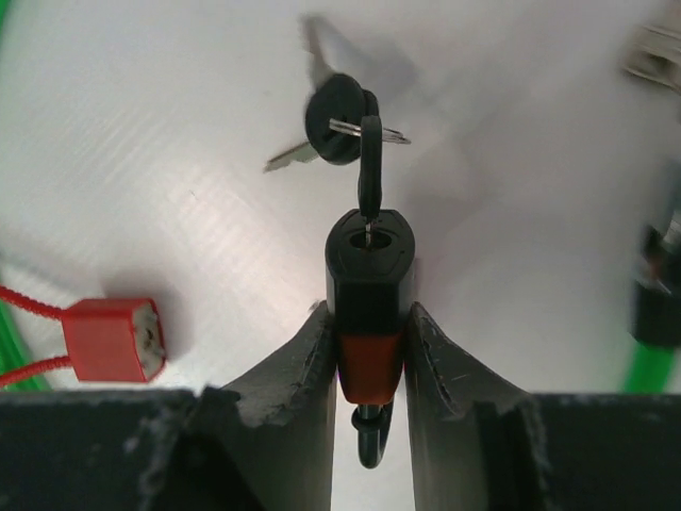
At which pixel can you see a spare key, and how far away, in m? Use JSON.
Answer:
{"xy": [328, 111], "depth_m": 0.134}

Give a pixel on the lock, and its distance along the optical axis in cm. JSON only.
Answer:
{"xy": [370, 272], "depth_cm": 10.7}

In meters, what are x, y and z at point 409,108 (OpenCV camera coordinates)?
(0.023, -0.050, 0.154)

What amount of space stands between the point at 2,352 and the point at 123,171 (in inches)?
4.14

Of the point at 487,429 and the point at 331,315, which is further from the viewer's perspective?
the point at 331,315

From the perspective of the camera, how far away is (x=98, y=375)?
0.621ft

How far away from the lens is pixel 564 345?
0.159 meters

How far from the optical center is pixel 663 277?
0.130 m

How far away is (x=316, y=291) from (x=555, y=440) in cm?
14.9

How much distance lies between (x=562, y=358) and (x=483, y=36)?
0.374ft

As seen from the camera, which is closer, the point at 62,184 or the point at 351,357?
the point at 351,357

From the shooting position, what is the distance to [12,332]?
0.717 feet

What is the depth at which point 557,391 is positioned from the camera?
0.534 ft

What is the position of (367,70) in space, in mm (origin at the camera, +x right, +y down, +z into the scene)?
(9, -63, 155)

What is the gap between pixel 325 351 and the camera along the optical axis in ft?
0.343

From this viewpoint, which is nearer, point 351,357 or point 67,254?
point 351,357

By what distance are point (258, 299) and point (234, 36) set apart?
9.7 centimetres

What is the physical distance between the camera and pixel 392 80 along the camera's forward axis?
0.504 feet

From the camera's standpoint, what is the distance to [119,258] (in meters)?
0.197
